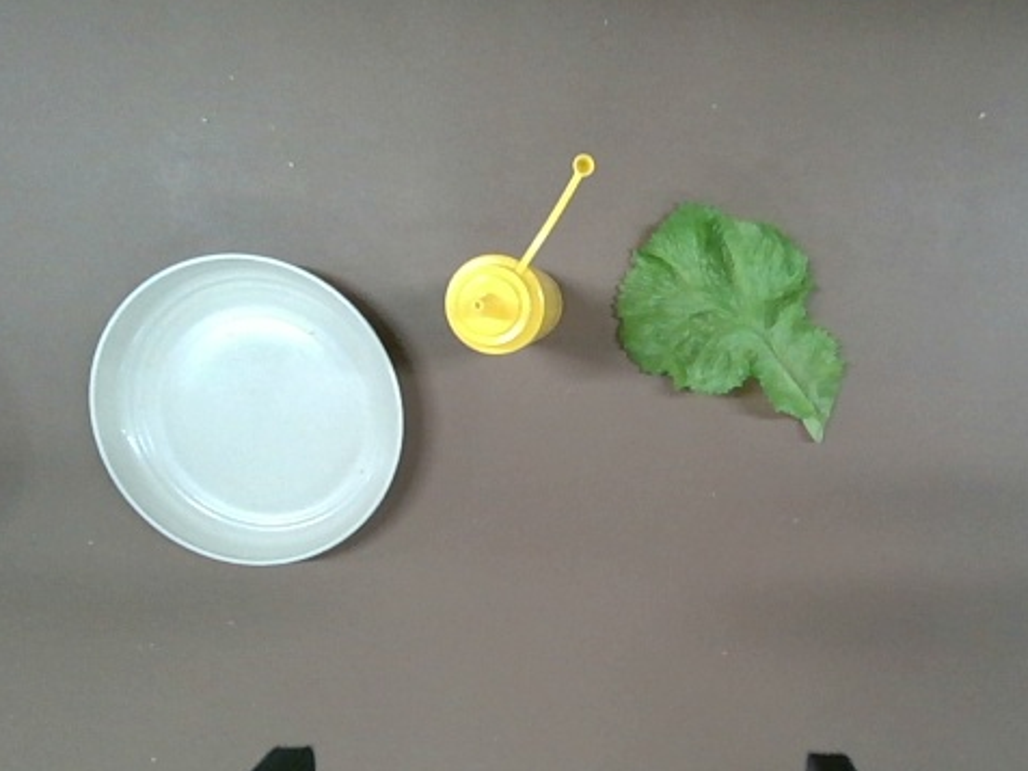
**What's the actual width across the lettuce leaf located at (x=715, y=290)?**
The physical width of the lettuce leaf located at (x=715, y=290) comes out to 14.6 cm.

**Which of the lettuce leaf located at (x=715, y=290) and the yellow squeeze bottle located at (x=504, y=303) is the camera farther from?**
Of the lettuce leaf located at (x=715, y=290) and the yellow squeeze bottle located at (x=504, y=303), the camera is farther from the lettuce leaf.

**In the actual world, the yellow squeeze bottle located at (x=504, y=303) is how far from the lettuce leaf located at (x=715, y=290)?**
Measured point to point, the yellow squeeze bottle located at (x=504, y=303) and the lettuce leaf located at (x=715, y=290) are 17.9 cm apart.

